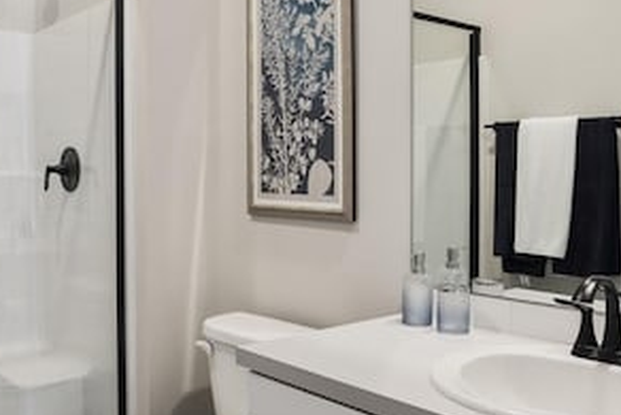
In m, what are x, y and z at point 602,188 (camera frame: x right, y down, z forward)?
(0.57, -0.04, 1.50)

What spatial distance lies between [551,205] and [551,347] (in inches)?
11.2

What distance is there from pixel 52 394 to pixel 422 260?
1.31m

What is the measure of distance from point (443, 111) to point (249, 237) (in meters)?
0.85

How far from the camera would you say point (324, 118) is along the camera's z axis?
203 cm

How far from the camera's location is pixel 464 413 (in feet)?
3.72

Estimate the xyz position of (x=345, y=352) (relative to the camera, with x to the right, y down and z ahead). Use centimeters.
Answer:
(6, 28, 148)

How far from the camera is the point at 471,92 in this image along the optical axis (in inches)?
66.6

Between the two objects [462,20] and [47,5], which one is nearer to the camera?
[462,20]

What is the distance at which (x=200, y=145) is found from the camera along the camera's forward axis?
2.39 meters

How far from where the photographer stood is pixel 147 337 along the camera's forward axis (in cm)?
232

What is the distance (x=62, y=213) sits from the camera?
2.34 meters

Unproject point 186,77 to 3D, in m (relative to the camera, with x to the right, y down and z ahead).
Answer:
(-0.41, -0.43, 2.33)

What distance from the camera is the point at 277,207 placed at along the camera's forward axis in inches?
86.7

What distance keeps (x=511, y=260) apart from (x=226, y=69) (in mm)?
1156

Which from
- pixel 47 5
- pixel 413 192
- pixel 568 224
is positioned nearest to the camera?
pixel 568 224

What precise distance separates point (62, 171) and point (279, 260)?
2.53ft

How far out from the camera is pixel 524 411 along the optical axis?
1108 millimetres

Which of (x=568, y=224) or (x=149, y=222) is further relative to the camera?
(x=149, y=222)

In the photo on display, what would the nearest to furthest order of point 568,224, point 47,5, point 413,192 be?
point 568,224
point 413,192
point 47,5

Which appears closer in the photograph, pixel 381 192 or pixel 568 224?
pixel 568 224

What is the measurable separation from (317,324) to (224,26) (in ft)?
3.31

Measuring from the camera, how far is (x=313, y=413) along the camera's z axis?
135 cm
